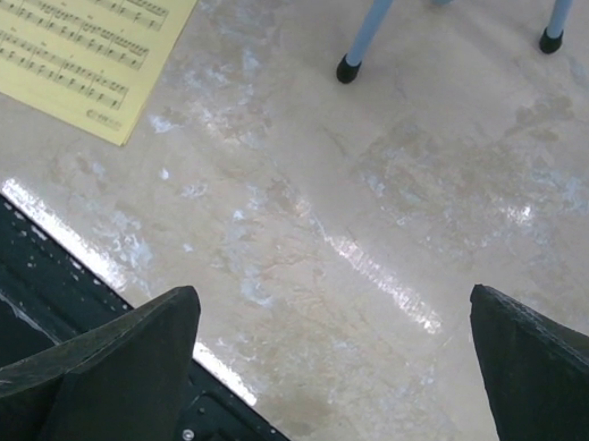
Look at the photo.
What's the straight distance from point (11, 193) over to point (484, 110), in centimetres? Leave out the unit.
44.4
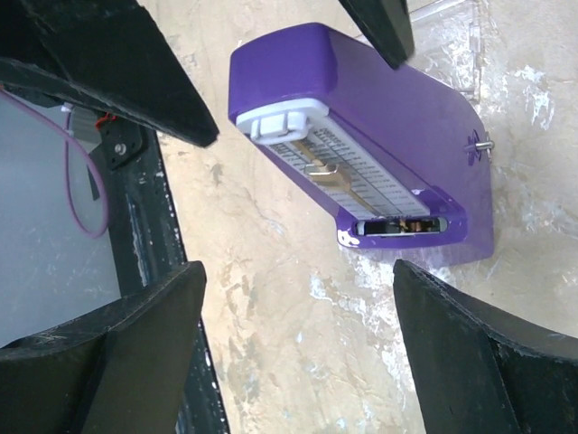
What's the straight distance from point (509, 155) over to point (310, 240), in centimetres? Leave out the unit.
16.7
